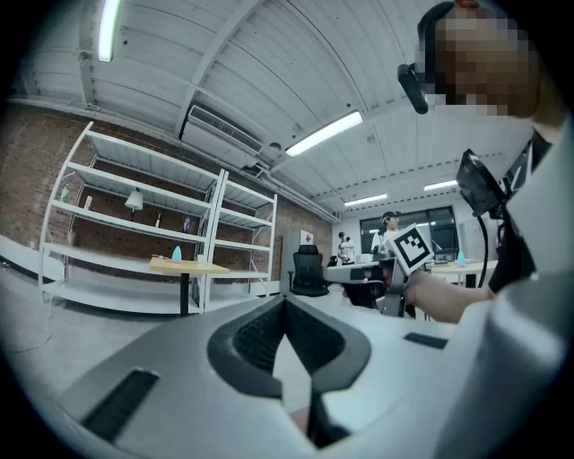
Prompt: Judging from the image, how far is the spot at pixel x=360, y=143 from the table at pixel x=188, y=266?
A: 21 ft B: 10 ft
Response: B

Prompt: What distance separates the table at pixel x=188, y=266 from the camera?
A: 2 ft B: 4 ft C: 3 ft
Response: C

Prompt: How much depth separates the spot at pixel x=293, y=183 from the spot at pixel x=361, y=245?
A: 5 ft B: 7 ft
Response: A

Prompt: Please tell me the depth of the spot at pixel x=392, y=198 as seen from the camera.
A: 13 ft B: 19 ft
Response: A

